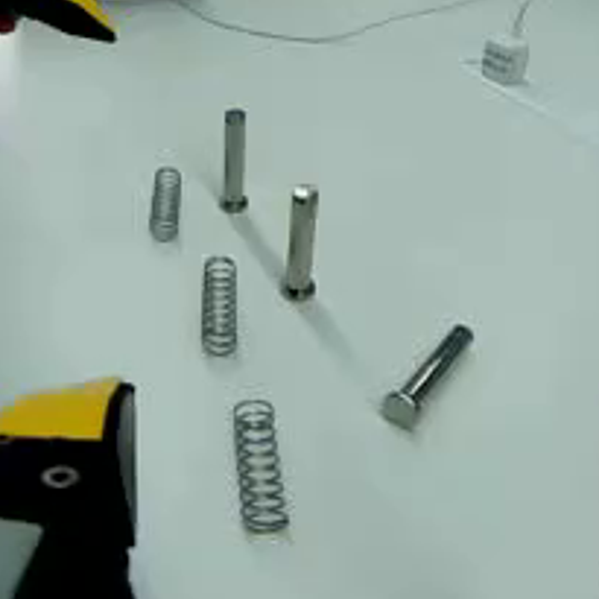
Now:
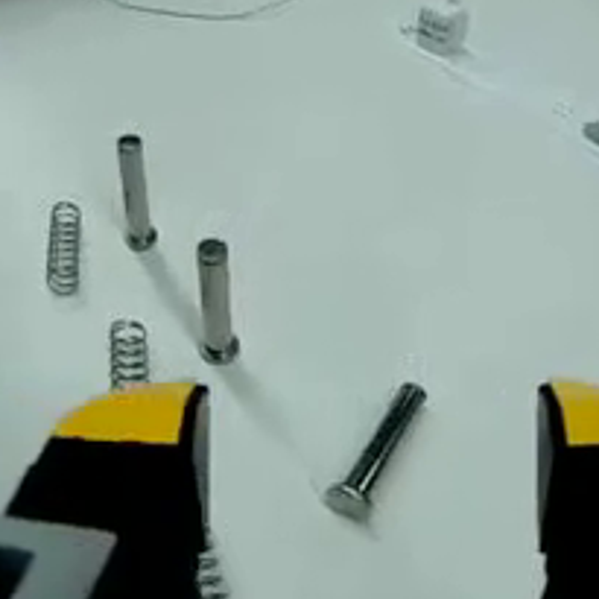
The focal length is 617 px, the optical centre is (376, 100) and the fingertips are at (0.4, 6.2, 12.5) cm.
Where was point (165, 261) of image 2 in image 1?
[253, 222]
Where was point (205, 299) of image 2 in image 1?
[293, 247]
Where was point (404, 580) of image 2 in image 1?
[445, 485]
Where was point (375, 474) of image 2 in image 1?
[426, 387]
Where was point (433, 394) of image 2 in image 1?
[478, 339]
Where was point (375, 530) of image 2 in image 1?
[420, 438]
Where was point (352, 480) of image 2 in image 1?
[407, 390]
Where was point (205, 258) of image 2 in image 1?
[300, 198]
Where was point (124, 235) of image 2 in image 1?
[218, 200]
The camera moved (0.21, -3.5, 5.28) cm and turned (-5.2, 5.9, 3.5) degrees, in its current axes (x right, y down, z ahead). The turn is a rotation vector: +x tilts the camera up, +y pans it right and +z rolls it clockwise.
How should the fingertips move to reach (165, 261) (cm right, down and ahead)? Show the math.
Match in image 1: (253, 222)
Lens distortion: too large to triangulate
Estimated depth ≈ 27.4 cm
Right of the camera ≈ -10.0 cm
Down from the camera ≈ 7.6 cm
Offset = (right, down, depth) − fingertips = (-10.0, 7.6, 27.4) − (0.4, 6.2, 12.5) = (-10.4, 1.4, 14.9) cm
Between the fingers? no
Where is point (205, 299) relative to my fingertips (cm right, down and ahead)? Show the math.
Match in image 1: (293, 247)
Lens distortion: too large to triangulate
Estimated depth ≈ 21.4 cm
Right of the camera ≈ -6.3 cm
Down from the camera ≈ 7.4 cm
Offset = (right, down, depth) − fingertips = (-6.3, 7.4, 21.4) − (0.4, 6.2, 12.5) = (-6.7, 1.2, 8.9) cm
Between the fingers? no
